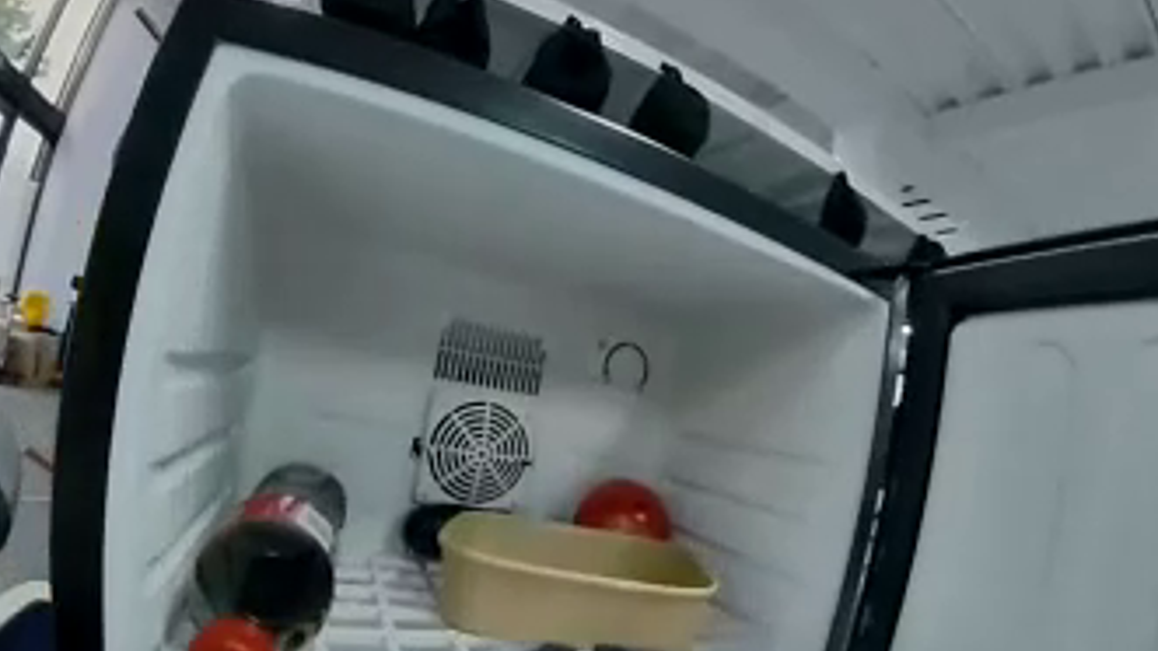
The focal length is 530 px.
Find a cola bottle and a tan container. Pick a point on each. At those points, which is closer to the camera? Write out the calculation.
Cola bottle: pixel (264, 565), depth ≈ 18.3 cm
Tan container: pixel (575, 579), depth ≈ 26.9 cm
Compare the depths: 18.3 < 26.9
Closer to the camera: cola bottle
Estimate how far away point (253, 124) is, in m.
0.182
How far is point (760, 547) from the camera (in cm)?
36.5
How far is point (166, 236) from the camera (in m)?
0.147
